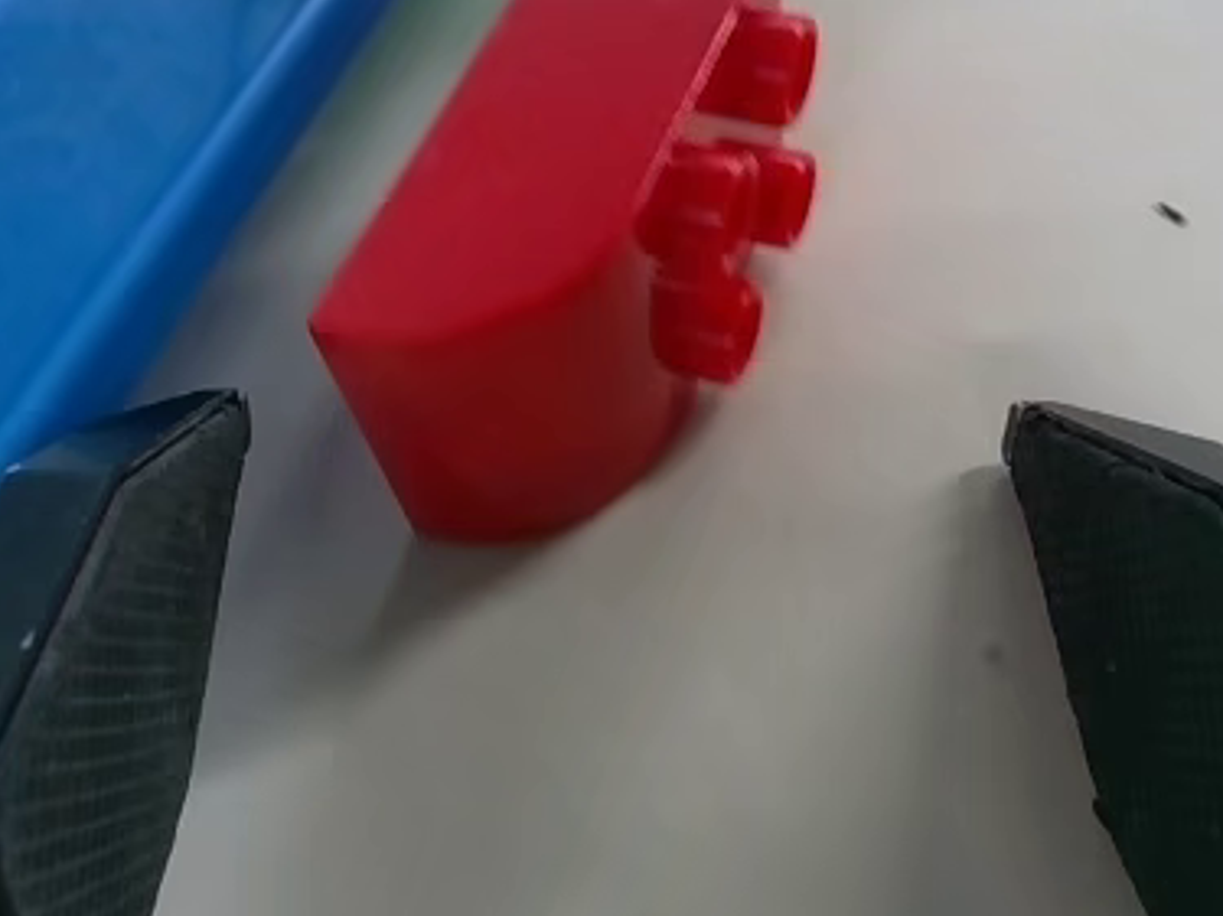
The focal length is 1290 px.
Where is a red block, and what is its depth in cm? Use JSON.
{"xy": [559, 206], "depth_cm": 9.2}
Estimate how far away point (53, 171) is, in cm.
9.7
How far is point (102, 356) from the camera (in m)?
0.096
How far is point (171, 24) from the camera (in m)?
0.104
